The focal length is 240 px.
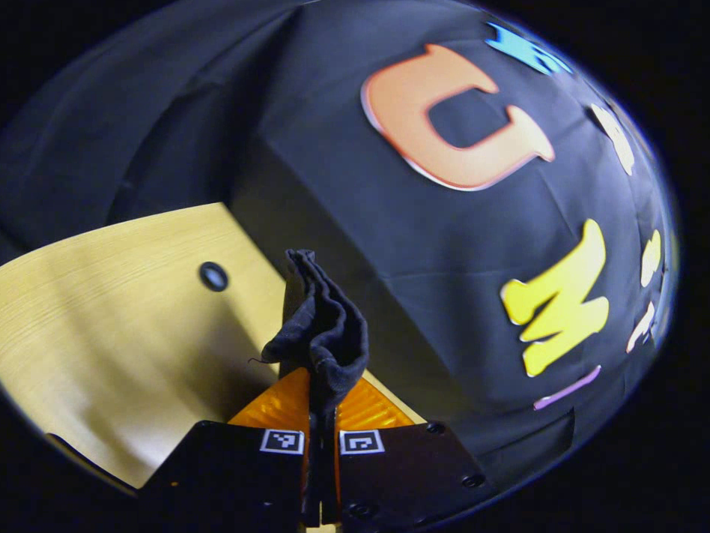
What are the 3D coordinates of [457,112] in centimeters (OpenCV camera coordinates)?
(18.0, -28.6, 29.0)

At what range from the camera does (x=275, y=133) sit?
324 mm

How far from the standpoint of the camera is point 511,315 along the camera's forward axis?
37.0cm

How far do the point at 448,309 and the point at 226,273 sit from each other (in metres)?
0.378

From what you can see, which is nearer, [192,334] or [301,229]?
[192,334]

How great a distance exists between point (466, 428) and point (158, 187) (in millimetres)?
1161

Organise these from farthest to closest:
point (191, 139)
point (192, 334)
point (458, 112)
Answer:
1. point (191, 139)
2. point (458, 112)
3. point (192, 334)

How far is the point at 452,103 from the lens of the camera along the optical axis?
0.936ft

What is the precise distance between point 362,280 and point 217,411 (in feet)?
1.011

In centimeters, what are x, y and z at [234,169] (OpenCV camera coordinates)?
(-22.6, -21.5, 38.5)

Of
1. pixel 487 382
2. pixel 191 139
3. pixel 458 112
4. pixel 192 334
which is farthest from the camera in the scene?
pixel 487 382

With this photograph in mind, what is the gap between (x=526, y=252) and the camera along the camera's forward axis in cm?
33.6

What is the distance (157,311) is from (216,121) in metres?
0.417

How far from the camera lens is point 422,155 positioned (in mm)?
320

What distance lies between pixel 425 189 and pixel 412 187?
20mm

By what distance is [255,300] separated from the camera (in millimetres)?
372

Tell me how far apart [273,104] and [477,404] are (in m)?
0.882

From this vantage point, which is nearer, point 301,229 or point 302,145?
point 302,145

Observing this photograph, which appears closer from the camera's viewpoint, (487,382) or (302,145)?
(302,145)

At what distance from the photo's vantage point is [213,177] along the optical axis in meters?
0.405

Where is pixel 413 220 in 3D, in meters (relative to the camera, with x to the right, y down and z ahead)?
(0.089, -0.080, 0.352)

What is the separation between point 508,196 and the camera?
320 millimetres

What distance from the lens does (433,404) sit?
518 millimetres
